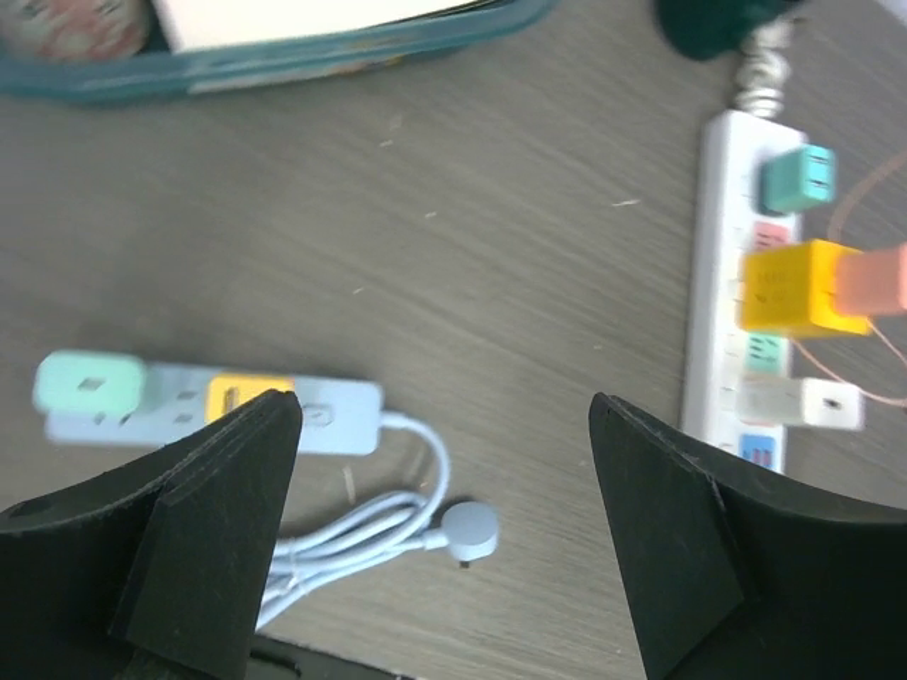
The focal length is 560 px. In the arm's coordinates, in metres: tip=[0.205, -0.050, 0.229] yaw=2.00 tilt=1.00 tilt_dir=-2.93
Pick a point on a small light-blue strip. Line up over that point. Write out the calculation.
Small light-blue strip: at (333, 414)
Where the gripper would land: (344, 400)
Offset right in the picture ≈ -0.006 m
Offset up in the picture ≈ -0.008 m
Picture right, in the arm's axes = (cos(yaw), sin(yaw)) = (cos(2.00), sin(2.00)) = (-0.416, 0.909)
Picture up, in the arm's axes = (-sin(yaw), cos(yaw)) = (-0.909, -0.416)
Move = offset right × picture right + offset up × picture up = -0.006 × (-0.416, 0.909) + (-0.008) × (-0.909, -0.416) = (0.010, -0.002) m
Target = tip + move = (0.205, -0.050) + (0.010, -0.002) = (0.215, -0.052) m
Length of the move = √(0.010² + (-0.002)²) = 0.010 m
Lined up to begin with (within 0.02 m)? 0.010 < 0.02, so yes
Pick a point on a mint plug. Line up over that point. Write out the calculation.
Mint plug: at (88, 386)
Where the gripper would land: (344, 400)
Offset right in the picture ≈ -0.122 m
Offset up in the picture ≈ 0.007 m
Picture right, in the arm's axes = (cos(yaw), sin(yaw)) = (cos(2.00), sin(2.00)) = (-0.416, 0.909)
Picture up, in the arm's axes = (-sin(yaw), cos(yaw)) = (-0.909, -0.416)
Move = offset right × picture right + offset up × picture up = -0.122 × (-0.416, 0.909) + 0.007 × (-0.909, -0.416) = (0.044, -0.114) m
Target = tip + move = (0.205, -0.050) + (0.044, -0.114) = (0.249, -0.164) m
Length of the move = √(0.044² + (-0.114)²) = 0.122 m
Lined up to begin with (within 0.02 m)? 0.122 ≥ 0.02, so no
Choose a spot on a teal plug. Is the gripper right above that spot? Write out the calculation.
Teal plug: at (797, 179)
Where the gripper would land: (344, 400)
Offset right in the picture ≈ 0.311 m
Offset up in the picture ≈ 0.155 m
Picture right, in the arm's axes = (cos(yaw), sin(yaw)) = (cos(2.00), sin(2.00)) = (-0.416, 0.909)
Picture up, in the arm's axes = (-sin(yaw), cos(yaw)) = (-0.909, -0.416)
Move = offset right × picture right + offset up × picture up = 0.311 × (-0.416, 0.909) + 0.155 × (-0.909, -0.416) = (-0.270, 0.218) m
Target = tip + move = (0.205, -0.050) + (-0.270, 0.218) = (-0.065, 0.168) m
Length of the move = √((-0.270)² + 0.218²) = 0.347 m
Lined up (within 0.02 m)? 0.347 ≥ 0.02, so no
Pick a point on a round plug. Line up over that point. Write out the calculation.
Round plug: at (469, 529)
Where the gripper would land: (344, 400)
Offset right in the picture ≈ 0.078 m
Offset up in the picture ≈ -0.081 m
Picture right, in the arm's axes = (cos(yaw), sin(yaw)) = (cos(2.00), sin(2.00)) = (-0.416, 0.909)
Picture up, in the arm's axes = (-sin(yaw), cos(yaw)) = (-0.909, -0.416)
Move = offset right × picture right + offset up × picture up = 0.078 × (-0.416, 0.909) + (-0.081) × (-0.909, -0.416) = (0.041, 0.105) m
Target = tip + move = (0.205, -0.050) + (0.041, 0.105) = (0.246, 0.055) m
Length of the move = √(0.041² + 0.105²) = 0.113 m
Lined up to begin with (within 0.02 m)? 0.113 ≥ 0.02, so no
